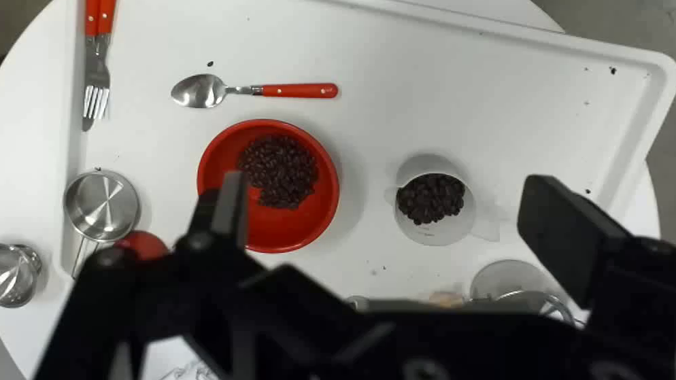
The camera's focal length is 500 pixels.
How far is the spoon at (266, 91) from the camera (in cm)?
62.6
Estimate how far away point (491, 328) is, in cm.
9.3
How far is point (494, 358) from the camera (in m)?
0.09
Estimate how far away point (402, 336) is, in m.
0.08
